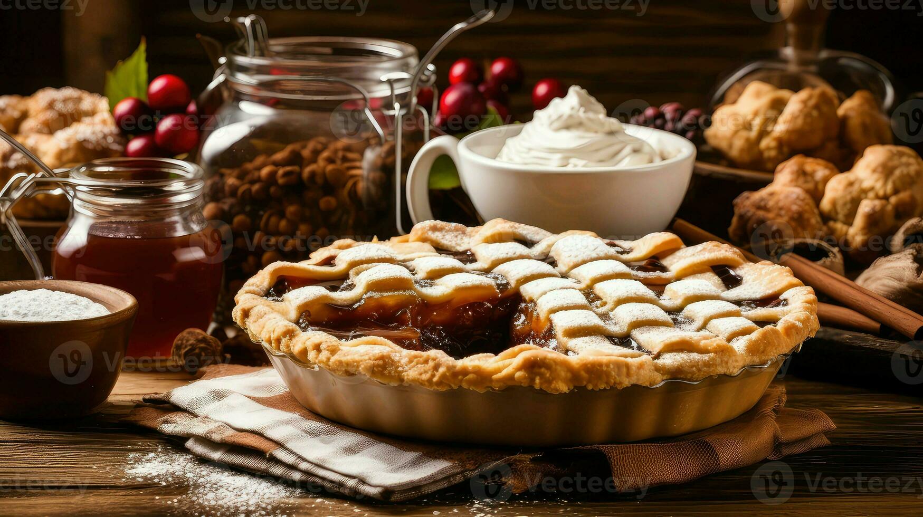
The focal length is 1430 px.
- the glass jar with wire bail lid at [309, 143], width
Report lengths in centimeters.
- 12.0 cm
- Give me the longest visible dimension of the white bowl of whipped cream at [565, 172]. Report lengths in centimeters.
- 14.7 cm
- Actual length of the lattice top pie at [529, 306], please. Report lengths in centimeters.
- 25.1 cm
